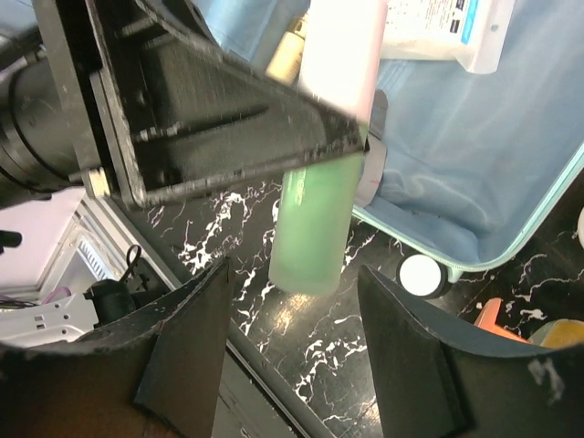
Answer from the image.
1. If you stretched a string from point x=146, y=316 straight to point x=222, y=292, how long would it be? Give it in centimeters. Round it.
4 cm
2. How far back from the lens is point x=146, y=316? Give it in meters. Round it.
0.09 m
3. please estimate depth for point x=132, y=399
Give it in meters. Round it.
0.06 m
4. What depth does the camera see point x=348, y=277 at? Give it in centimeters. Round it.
48 cm
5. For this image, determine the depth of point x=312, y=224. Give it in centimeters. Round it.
14 cm
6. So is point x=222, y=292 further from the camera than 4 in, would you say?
yes
